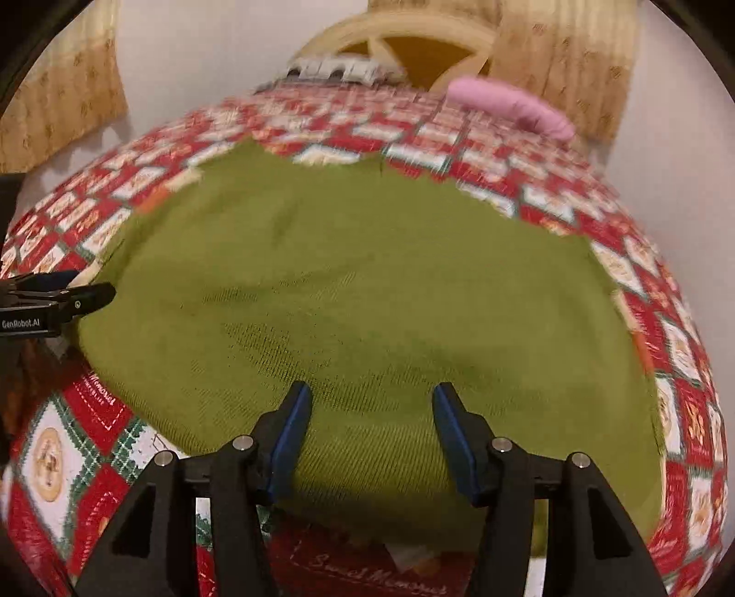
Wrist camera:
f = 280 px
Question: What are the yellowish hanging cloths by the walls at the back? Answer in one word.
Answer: Curtains

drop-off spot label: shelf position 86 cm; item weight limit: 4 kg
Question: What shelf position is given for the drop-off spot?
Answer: The drop-off spot is at shelf position 86 cm.

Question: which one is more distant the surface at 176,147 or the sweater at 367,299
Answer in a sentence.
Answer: Of the two, the surface at 176,147 and the sweater at 367,299, the farther is the surface at 176,147.

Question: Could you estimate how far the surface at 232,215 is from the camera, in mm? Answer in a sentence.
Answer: Seen from the camera, the surface at 232,215 lies at a depth of 179 millimetres.

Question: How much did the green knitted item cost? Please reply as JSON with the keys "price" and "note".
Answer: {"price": null, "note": "The photo doesn't show what it cost."}

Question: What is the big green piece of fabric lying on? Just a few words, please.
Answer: A patterned bedspread

